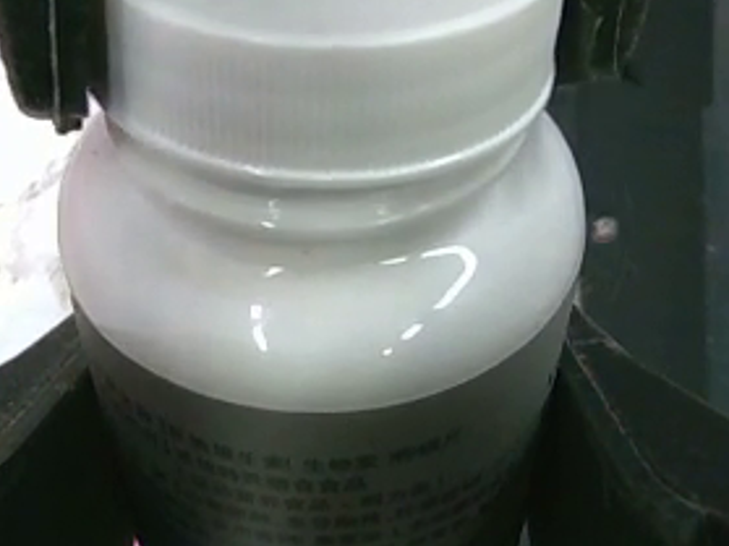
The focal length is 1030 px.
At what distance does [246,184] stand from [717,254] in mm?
378

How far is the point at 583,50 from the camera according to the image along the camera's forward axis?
8.5 cm

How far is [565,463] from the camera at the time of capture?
0.107m

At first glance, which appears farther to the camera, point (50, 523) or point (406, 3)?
point (50, 523)

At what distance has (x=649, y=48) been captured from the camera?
442mm

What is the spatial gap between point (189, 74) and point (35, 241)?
0.985ft

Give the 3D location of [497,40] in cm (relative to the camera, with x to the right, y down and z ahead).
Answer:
(0.9, -1.6, 7.1)

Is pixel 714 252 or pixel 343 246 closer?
pixel 343 246

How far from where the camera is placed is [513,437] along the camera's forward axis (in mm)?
101

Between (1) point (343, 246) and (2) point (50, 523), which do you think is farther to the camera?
(2) point (50, 523)

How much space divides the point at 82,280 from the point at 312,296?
0.073ft

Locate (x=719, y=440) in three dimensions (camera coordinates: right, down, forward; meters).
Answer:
(0.030, 0.014, 0.089)

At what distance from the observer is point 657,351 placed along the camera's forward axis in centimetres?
39.8

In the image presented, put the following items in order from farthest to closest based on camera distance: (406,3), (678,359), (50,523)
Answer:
1. (678,359)
2. (50,523)
3. (406,3)

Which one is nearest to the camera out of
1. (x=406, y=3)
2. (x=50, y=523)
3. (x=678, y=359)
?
(x=406, y=3)

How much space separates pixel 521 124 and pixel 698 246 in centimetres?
36.1

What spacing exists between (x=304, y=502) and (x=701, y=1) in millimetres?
423

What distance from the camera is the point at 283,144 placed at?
2.80 inches

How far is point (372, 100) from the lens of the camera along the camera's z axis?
6.9cm

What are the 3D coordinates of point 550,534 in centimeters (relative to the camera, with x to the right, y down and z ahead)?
(2.1, 2.9, 11.8)

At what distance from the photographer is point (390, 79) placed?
0.224ft

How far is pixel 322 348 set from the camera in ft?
0.269

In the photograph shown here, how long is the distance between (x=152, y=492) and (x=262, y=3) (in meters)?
0.056
